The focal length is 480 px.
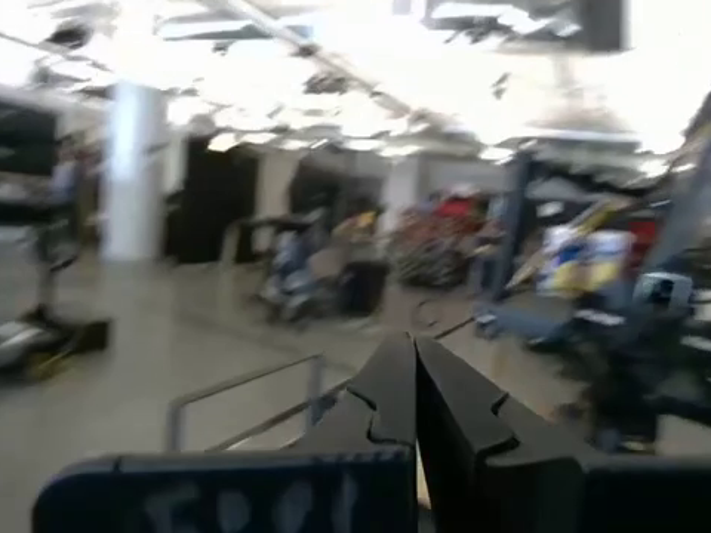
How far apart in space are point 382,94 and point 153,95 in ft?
7.57

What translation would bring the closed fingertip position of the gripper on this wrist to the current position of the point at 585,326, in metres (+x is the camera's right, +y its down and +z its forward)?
(0.351, 0.075, 0.635)

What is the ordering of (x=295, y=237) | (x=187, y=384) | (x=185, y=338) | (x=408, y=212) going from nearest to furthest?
(x=187, y=384), (x=185, y=338), (x=295, y=237), (x=408, y=212)

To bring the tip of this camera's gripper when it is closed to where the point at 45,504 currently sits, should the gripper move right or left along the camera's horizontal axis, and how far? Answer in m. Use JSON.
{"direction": "left", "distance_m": 0.038}

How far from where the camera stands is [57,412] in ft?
8.08

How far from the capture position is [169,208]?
5156 mm

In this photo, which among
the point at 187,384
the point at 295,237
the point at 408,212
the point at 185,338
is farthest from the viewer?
the point at 408,212

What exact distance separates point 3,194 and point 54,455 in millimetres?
1660

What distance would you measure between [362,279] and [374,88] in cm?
189.8

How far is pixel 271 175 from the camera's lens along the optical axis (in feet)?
16.85

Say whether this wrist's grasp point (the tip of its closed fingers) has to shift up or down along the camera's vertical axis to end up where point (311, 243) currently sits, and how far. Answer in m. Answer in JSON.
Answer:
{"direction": "up", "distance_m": 0.219}

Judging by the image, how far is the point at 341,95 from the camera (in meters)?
4.81

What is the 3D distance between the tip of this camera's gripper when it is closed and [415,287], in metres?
4.81

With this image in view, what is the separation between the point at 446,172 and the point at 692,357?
13.721ft

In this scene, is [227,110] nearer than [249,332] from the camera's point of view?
No

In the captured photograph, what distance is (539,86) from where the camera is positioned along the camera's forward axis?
4235 millimetres

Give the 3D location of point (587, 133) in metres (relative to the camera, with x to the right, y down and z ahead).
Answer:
(2.060, -1.177, 4.173)

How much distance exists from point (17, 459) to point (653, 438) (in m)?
2.40

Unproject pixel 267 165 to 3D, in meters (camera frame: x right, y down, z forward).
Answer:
(-0.928, -1.073, 5.131)

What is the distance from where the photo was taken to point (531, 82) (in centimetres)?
423.9

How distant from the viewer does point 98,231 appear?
486.0cm

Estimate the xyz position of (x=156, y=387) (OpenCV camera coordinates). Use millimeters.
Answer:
(-1135, 690, 2767)

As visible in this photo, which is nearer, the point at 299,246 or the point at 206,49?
the point at 299,246

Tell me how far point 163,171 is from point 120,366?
8.875 feet

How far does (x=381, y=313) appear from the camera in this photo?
13.991 feet

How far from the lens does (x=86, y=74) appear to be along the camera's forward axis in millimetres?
4394

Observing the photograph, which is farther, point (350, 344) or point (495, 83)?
point (495, 83)
